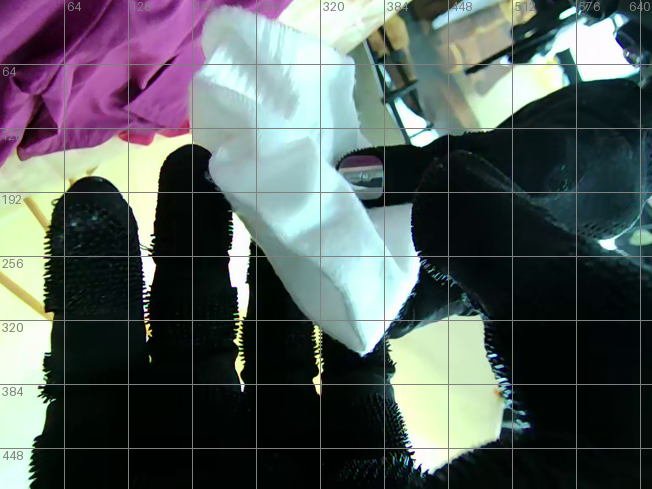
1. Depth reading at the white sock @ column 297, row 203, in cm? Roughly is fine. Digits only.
8
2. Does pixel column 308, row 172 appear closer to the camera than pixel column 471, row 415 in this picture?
yes
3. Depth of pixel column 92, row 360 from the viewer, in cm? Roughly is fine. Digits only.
8
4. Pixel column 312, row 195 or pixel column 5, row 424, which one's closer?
pixel column 312, row 195
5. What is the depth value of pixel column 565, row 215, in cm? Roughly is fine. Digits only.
13
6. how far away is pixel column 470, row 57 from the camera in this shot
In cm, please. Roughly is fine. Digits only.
176
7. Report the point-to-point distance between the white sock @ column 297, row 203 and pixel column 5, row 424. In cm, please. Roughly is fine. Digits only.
53
